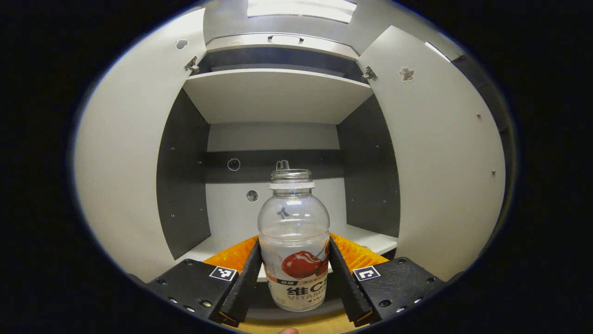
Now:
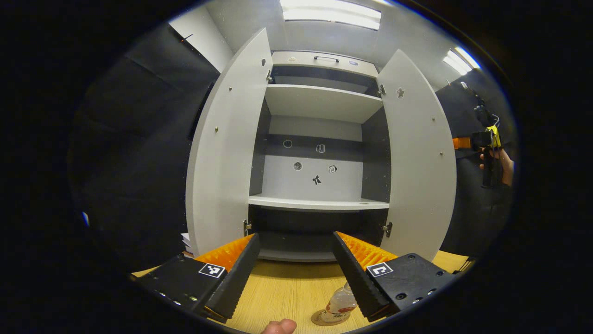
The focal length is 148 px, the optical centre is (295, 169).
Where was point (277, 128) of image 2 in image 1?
[218, 143]
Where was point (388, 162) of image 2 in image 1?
[391, 182]
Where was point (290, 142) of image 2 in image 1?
[237, 161]
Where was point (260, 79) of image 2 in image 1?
[173, 68]
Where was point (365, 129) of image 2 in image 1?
[341, 131]
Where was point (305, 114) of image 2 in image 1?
[255, 117]
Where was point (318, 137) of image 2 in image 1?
[278, 150]
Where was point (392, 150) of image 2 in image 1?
[399, 165]
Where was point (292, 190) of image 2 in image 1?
[250, 230]
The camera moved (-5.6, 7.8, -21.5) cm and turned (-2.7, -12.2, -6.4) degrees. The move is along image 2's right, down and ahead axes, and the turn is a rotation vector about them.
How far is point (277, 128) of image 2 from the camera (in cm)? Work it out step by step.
Same point in image 1: (218, 143)
Lens distortion: too large to triangulate
Depth by eye ≈ 67.9 cm
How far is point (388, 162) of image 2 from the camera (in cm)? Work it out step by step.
Same point in image 1: (391, 182)
Lens distortion: too large to triangulate
Depth by eye ≈ 45.5 cm
